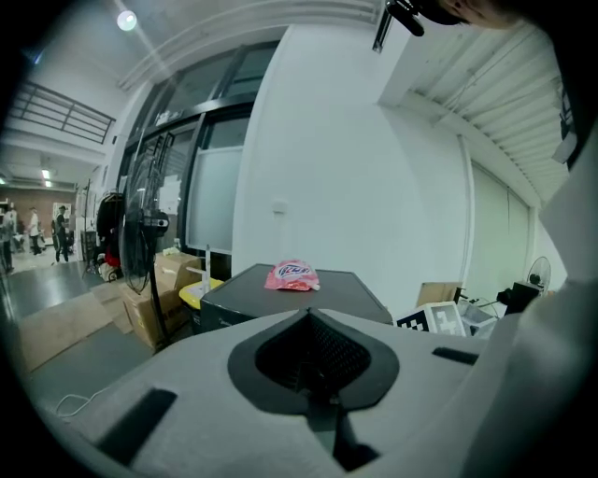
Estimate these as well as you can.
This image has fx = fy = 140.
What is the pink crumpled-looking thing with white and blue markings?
It looks like a pink plastic package or bag with printed lettering.
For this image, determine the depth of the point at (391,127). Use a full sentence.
The distance from the camera to the point at (391,127) is 0.943 m.
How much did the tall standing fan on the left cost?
Can't tell from the photo.
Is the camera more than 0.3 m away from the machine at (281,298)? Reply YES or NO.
YES
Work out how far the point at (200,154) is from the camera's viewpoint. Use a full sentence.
The camera is separated from the point at (200,154) by 1.410 m.
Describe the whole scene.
This is a wide, round-edged view of a high indoor space with white walls and tall dark-framed windows. A dark box-like surface with a pink item on it stands near the wall, with cardboard boxes and a standing fan to the left. A few people are in the background on the far left, and pale gripper parts fill the foreground.
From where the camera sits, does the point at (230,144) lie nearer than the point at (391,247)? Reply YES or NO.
NO
